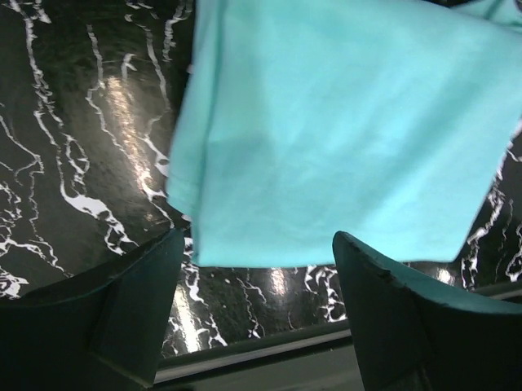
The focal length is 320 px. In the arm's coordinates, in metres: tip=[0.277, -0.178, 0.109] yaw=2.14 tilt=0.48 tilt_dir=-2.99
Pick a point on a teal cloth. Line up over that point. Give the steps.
Teal cloth: pixel (360, 117)
Where the gripper would land: (237, 184)
Gap right in the picture: about 0.083 m
Gap up in the picture: about 0.042 m
Picture right, in the arm's axes = (cos(yaw), sin(yaw)) = (cos(2.14), sin(2.14)) = (-0.539, 0.842)
Picture up, in the arm's axes = (-sin(yaw), cos(yaw)) = (-0.842, -0.539)
Move = gap right * picture right + gap up * picture up = 0.083 * (-0.539, 0.842) + 0.042 * (-0.842, -0.539) = (-0.080, 0.047) m
Target = tip + move = (0.277, -0.178) + (-0.080, 0.047) = (0.197, -0.131) m
Distance to move = sqrt((-0.080)^2 + 0.047^2) = 0.093 m
Already lined up (within 0.02 m)? 0.093 >= 0.02, so no
